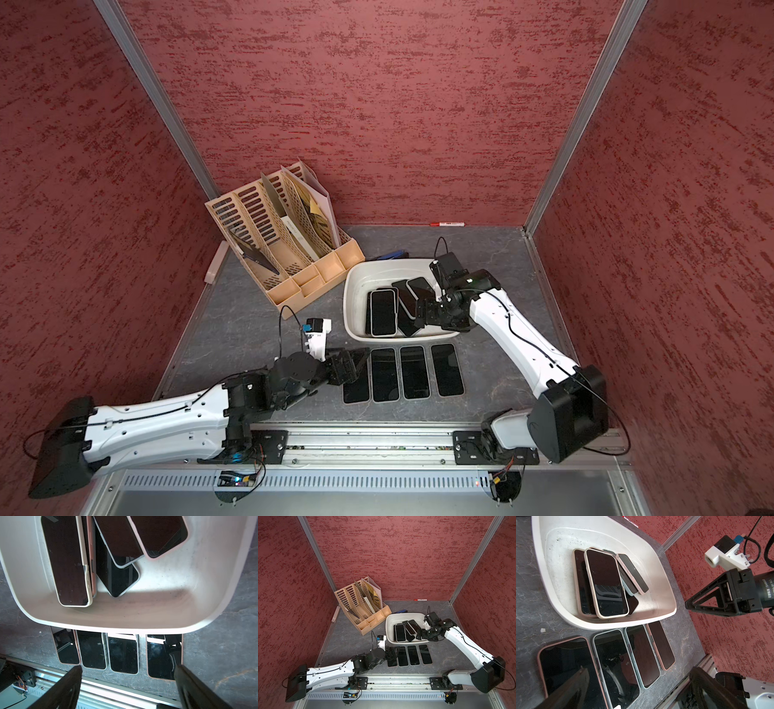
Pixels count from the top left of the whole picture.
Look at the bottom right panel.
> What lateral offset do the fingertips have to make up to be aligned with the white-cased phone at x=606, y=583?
Left 7.5 cm.
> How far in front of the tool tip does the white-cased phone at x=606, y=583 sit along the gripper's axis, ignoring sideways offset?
17.8 cm.
